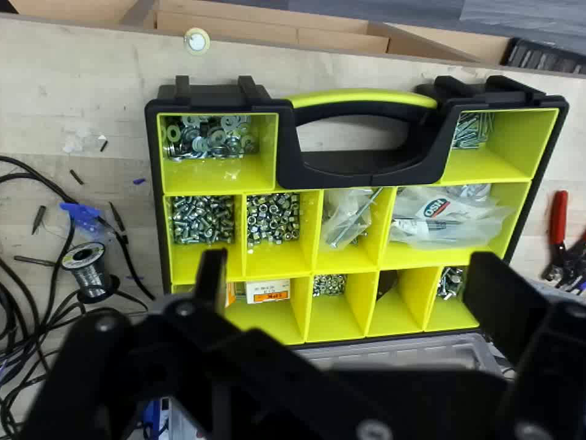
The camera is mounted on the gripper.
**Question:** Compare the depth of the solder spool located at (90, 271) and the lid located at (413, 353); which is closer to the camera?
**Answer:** the solder spool

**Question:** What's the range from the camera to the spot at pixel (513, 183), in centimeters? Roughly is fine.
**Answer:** 53 cm

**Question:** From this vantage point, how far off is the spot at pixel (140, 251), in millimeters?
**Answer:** 573 mm

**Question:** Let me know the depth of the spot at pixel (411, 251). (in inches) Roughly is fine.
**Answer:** 22 in

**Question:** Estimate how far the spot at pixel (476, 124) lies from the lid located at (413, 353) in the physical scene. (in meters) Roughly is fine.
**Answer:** 0.31 m

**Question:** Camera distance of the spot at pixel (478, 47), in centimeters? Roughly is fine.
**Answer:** 136 cm

